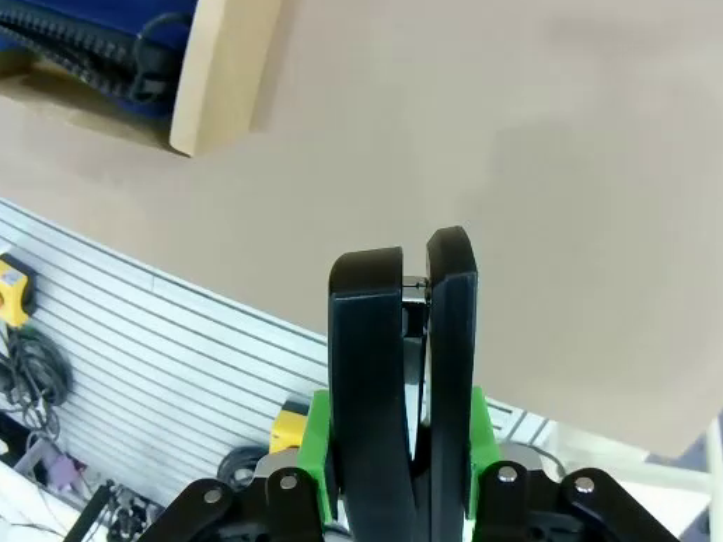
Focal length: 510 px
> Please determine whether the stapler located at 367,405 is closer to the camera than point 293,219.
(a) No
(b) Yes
(b)
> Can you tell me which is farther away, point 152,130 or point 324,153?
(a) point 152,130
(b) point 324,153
(b)
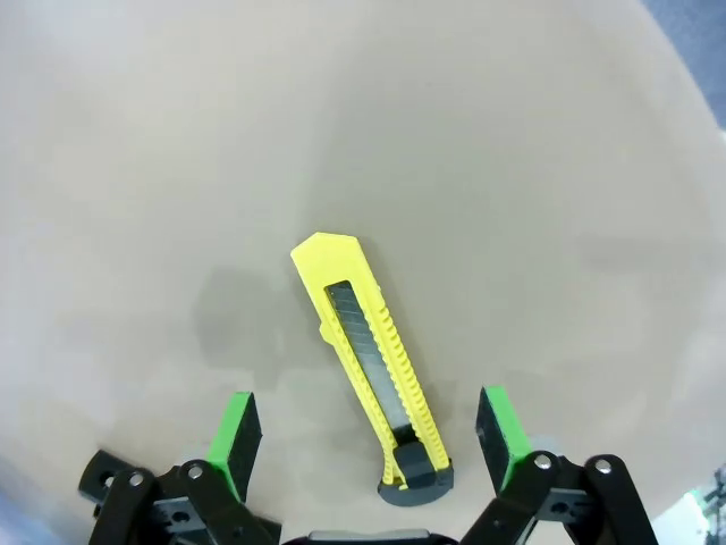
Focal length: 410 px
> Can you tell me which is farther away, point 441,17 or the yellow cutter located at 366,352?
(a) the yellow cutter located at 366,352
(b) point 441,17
(a)
